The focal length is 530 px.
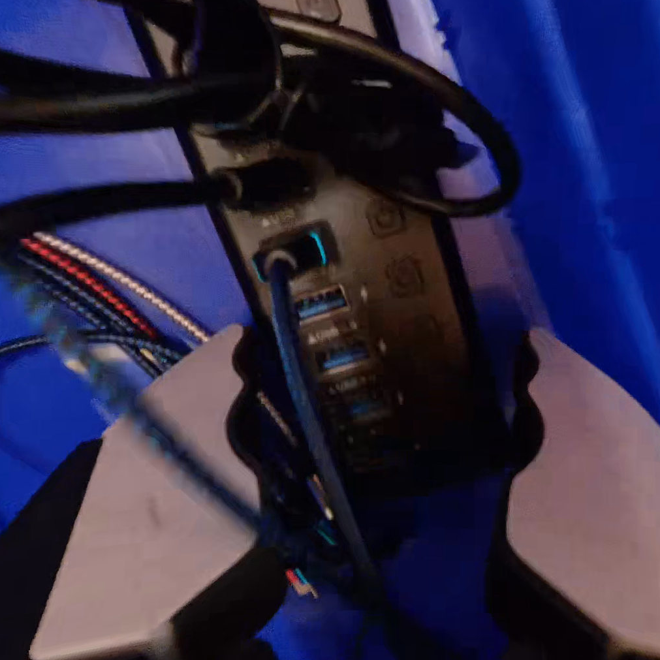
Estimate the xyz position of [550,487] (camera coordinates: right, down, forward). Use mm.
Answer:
(34, 24, 74)

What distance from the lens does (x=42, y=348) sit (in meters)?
0.159

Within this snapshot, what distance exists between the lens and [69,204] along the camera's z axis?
0.219 ft

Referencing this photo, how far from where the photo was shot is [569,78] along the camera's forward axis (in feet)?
0.273

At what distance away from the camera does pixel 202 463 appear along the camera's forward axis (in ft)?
0.258

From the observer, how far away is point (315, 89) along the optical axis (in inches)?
3.45

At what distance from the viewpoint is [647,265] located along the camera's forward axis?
83mm

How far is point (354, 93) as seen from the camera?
9.1cm

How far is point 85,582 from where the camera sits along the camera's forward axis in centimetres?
6.8

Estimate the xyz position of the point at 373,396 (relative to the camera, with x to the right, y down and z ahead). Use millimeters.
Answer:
(12, 18, 133)

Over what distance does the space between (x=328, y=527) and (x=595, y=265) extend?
0.097 m

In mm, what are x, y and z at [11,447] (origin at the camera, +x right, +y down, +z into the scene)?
(-94, 37, 169)

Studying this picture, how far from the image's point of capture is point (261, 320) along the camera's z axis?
13.6cm
